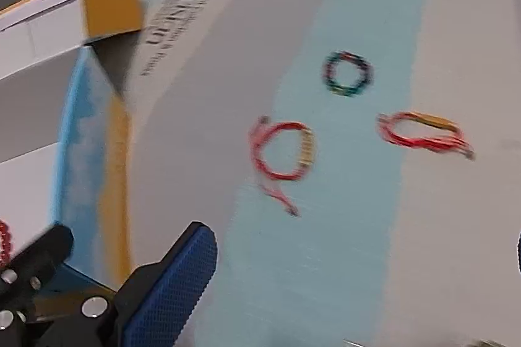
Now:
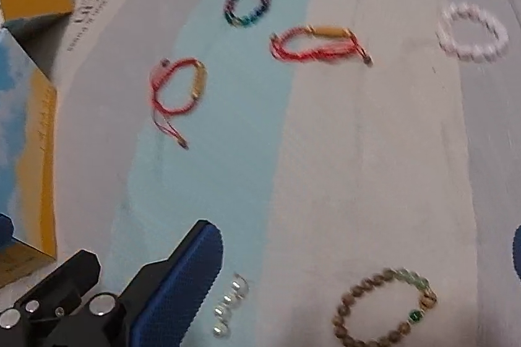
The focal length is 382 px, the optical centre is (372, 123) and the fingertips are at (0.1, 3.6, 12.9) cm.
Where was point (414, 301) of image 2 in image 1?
out of view
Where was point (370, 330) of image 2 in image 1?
out of view
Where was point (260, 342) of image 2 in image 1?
out of view
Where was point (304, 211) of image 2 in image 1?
[413, 289]
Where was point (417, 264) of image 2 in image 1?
[504, 337]
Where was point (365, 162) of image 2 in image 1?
[467, 250]
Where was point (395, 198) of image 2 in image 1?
[490, 283]
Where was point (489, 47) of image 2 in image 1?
out of view
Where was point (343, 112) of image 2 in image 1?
[449, 203]
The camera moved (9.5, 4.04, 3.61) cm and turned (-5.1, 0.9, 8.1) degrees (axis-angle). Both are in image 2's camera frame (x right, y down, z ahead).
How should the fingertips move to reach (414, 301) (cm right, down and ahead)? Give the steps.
In image 1: out of view, so can't triangulate
Depth ~ 22.9 cm
Right of the camera ~ 2.7 cm
Down from the camera ~ 11.6 cm
Offset = (right, down, depth) - fingertips = (2.7, 11.6, 22.9) - (0.1, 3.6, 12.9) = (2.6, 8.0, 10.0) cm
Between the fingers? no
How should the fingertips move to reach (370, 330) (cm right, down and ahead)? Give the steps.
In image 1: out of view, so can't triangulate
Depth ~ 22.0 cm
Right of the camera ~ -0.1 cm
Down from the camera ~ 13.4 cm
Offset = (right, down, depth) - fingertips = (-0.1, 13.4, 22.0) - (0.1, 3.6, 12.9) = (-0.2, 9.8, 9.1) cm
Between the fingers? no
